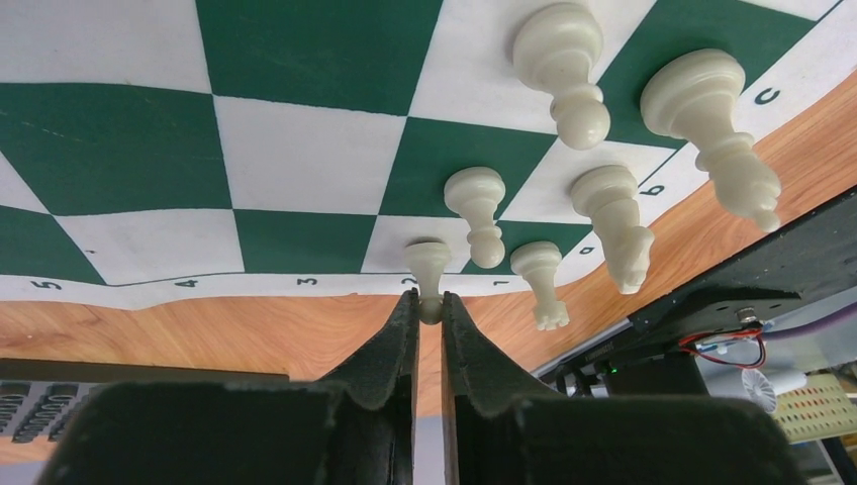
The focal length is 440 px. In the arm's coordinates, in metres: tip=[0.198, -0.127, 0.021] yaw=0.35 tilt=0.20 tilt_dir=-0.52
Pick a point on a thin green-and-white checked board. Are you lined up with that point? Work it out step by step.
Thin green-and-white checked board: at (240, 136)
Spot straight below the gripper: (427, 265)
Error right in the picture ≈ -0.039 m
Error up in the picture ≈ 0.072 m
Picture right, in the arm's axes = (cos(yaw), sin(yaw)) = (cos(0.35), sin(0.35)) = (0.939, 0.343)
Picture up, in the arm's axes = (-sin(yaw), cos(yaw)) = (-0.343, 0.939)
Move = error right * picture right + error up * picture up = -0.039 * (0.939, 0.343) + 0.072 * (-0.343, 0.939) = (-0.061, 0.054) m
New position = tip + move = (0.198, -0.127) + (-0.061, 0.054) = (0.137, -0.073) m
Length of the move = sqrt((-0.061)^2 + 0.054^2) = 0.081 m
Lined up (within 0.02 m)? 0.081 >= 0.02, so no
